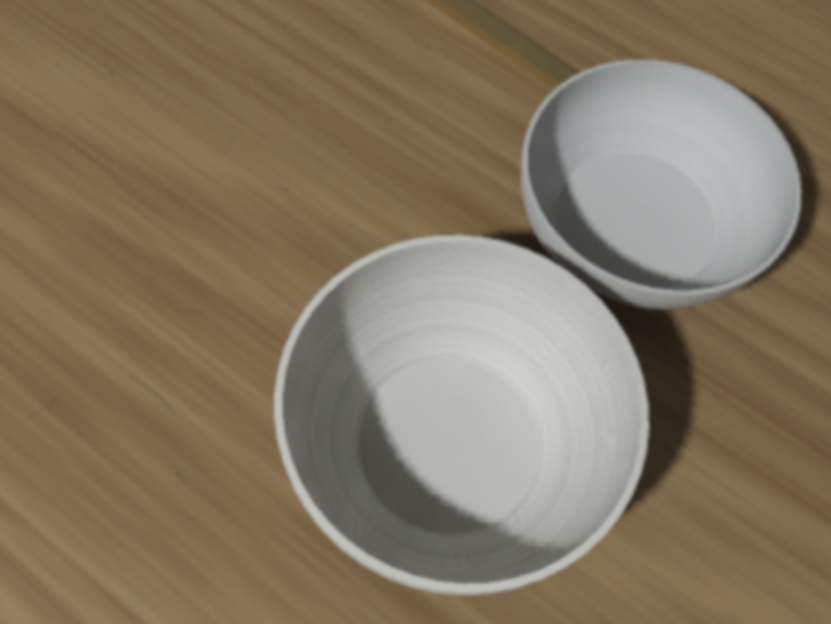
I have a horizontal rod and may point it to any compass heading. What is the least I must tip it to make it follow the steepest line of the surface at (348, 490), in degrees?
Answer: 47°.
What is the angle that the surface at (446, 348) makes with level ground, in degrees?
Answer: 42°.
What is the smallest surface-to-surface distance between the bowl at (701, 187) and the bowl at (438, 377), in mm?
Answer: 11 millimeters.
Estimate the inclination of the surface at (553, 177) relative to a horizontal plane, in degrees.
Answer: 43°.
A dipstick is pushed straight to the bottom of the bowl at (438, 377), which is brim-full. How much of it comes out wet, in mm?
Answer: 43 millimeters.
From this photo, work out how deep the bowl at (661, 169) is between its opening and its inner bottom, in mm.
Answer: 32 millimeters.
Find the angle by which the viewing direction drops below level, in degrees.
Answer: 65°.
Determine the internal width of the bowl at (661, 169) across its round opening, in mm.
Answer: 91 millimeters.
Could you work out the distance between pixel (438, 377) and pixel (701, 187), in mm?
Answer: 126 millimeters.
